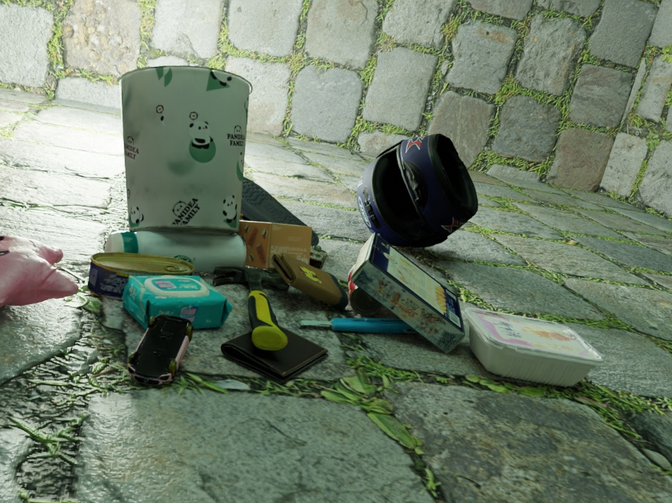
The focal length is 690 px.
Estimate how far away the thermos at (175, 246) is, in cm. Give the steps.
Opposite edges: (104, 246), (246, 254)
True size across the view: about 22.7 cm
Size in the image = sqrt((246 - 104)^2 + (254 - 246)^2) = 142 px
Depth = focal length * true size / size in the image = 690 * 22.7 / 142 = 110.3 cm
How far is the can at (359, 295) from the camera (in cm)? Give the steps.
Opposite edges: (348, 273), (379, 310)
True size across the view: about 8.0 cm
Size in the image = sqrt((379 - 348)^2 + (310 - 273)^2) = 48 px
Depth = focal length * true size / size in the image = 690 * 8.0 / 48 = 115.0 cm
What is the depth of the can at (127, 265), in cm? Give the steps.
Opposite edges: (89, 272), (193, 272)
True size across the view: about 14.9 cm
Size in the image = 193 - 89 = 104 px
Depth = focal length * true size / size in the image = 690 * 14.9 / 104 = 98.9 cm
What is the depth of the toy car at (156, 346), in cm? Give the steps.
Opposite edges: (175, 316), (145, 384)
True size across the view: about 8.6 cm
Size in the image = sqrt((175 - 145)^2 + (384 - 316)^2) = 74 px
Depth = focal length * true size / size in the image = 690 * 8.6 / 74 = 80.2 cm
